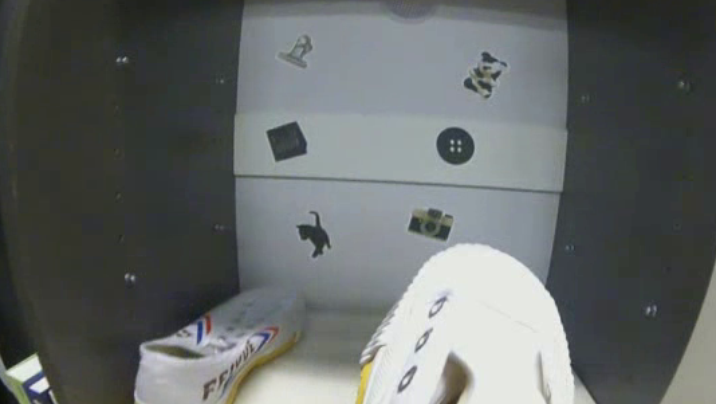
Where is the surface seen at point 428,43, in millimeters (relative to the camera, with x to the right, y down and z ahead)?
(70, -188, 421)

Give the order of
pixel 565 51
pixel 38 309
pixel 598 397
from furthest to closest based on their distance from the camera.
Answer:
pixel 565 51 > pixel 598 397 > pixel 38 309

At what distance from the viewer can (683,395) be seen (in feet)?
0.505

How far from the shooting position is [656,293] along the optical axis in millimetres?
218

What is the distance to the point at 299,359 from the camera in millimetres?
359

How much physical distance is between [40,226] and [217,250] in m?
0.239

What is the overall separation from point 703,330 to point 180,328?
1.209ft

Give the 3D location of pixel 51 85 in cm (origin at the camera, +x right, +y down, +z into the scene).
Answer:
(-16.4, -7.6, 18.7)

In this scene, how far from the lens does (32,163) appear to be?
0.593 ft

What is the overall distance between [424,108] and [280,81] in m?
0.152

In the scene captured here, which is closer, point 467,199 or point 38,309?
point 38,309

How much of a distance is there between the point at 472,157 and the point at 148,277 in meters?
0.324

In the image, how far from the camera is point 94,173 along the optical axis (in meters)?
0.233

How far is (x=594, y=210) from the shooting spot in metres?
0.333

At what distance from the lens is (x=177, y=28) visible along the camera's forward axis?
31.1 centimetres

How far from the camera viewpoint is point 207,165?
39.1cm

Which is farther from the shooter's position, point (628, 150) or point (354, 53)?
point (354, 53)
